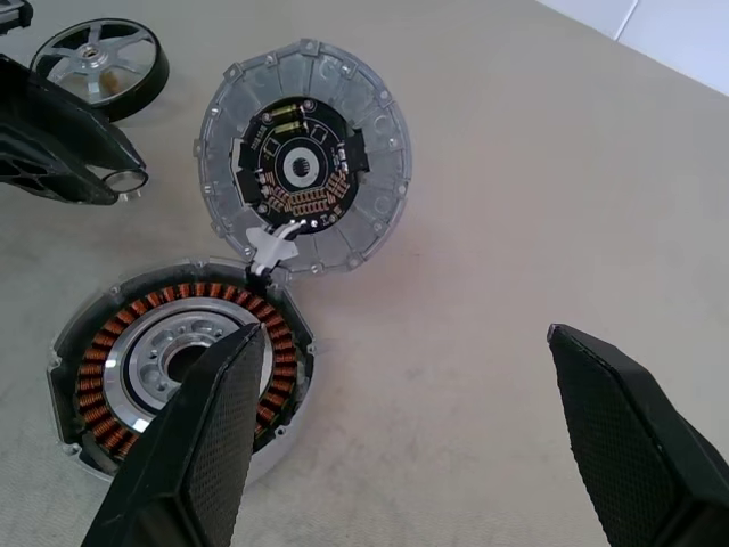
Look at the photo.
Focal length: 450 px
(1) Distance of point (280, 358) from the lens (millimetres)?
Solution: Roughly 162 mm
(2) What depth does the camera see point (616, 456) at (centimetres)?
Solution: Roughly 7.5 cm
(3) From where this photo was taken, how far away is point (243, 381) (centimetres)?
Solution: Roughly 9.0 cm
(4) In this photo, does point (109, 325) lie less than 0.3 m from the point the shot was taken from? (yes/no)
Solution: Yes
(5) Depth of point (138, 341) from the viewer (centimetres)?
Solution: Roughly 15.6 cm
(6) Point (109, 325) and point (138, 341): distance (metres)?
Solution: Roughly 0.014 m
